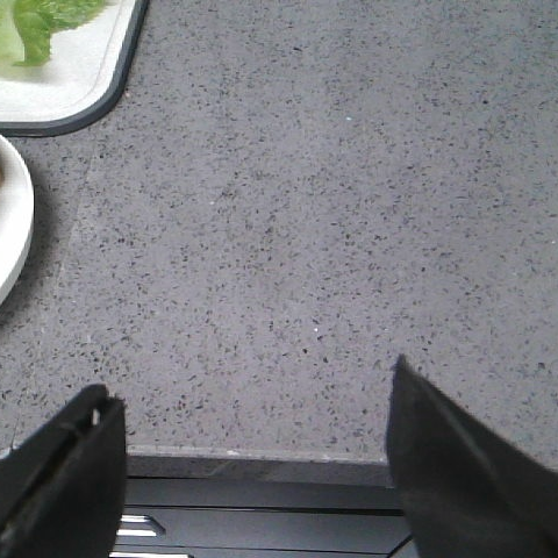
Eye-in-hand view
Aligning the claw with the lettuce at (8, 31) in the gripper frame takes 16 cm left and 8 cm up.
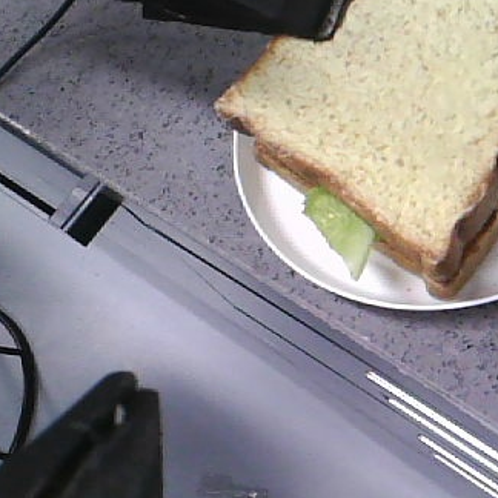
Aligning the claw with the bread at (461, 59) in the gripper frame takes 5 cm right and 3 cm up.
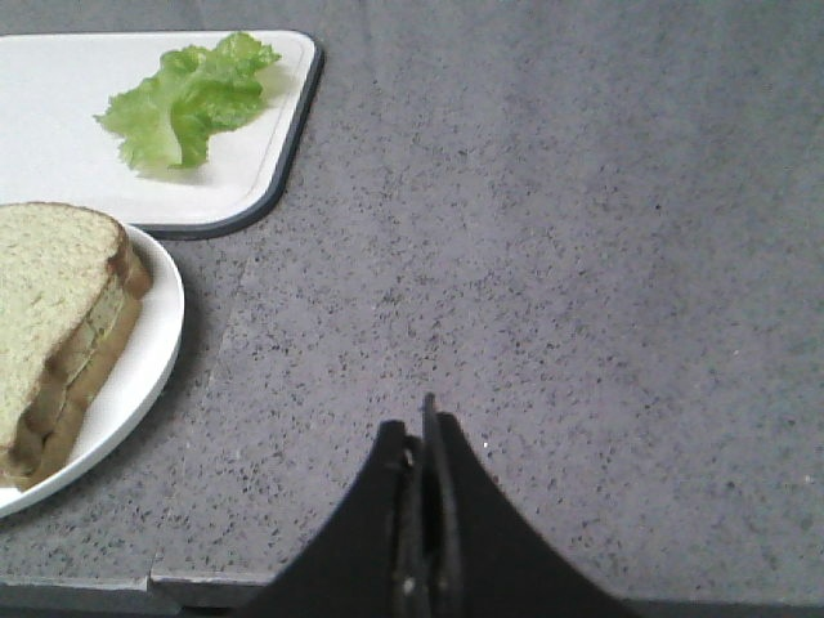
Aligning the claw with the lettuce at (204, 90) in the gripper frame takes 15 cm left and 5 cm up.
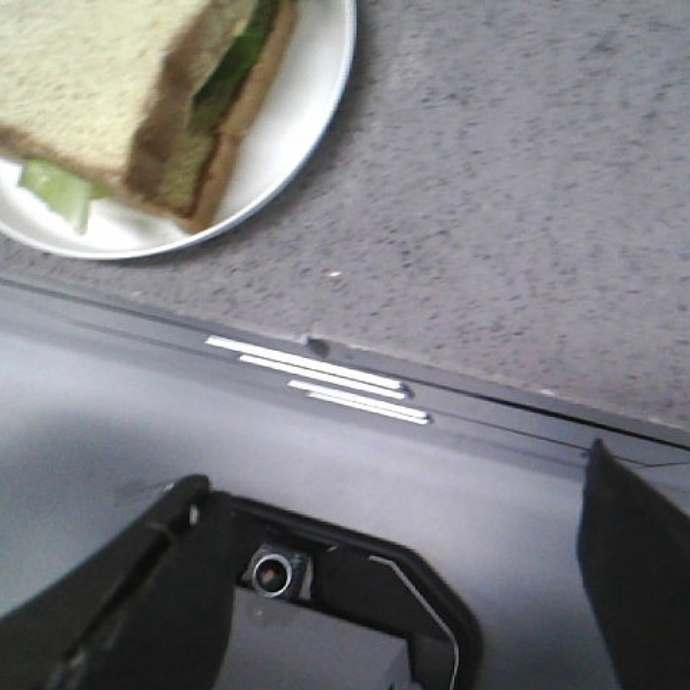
Aligning the claw with the bread at (81, 85) in the gripper frame takes 11 cm left and 6 cm up.
